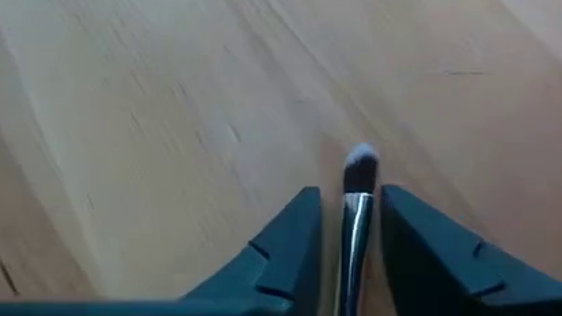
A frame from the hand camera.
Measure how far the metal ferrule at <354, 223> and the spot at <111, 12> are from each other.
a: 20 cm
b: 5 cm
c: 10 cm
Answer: c: 10 cm
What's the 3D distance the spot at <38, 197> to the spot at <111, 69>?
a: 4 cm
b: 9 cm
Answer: a: 4 cm
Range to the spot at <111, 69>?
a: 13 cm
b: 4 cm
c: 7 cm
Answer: a: 13 cm
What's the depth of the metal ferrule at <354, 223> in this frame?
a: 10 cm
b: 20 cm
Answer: a: 10 cm
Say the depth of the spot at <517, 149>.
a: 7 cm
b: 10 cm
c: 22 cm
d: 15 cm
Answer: b: 10 cm
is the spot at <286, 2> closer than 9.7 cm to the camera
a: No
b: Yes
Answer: a: No
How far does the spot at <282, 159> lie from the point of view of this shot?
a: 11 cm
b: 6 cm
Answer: a: 11 cm
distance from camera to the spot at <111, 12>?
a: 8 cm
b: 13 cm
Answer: b: 13 cm
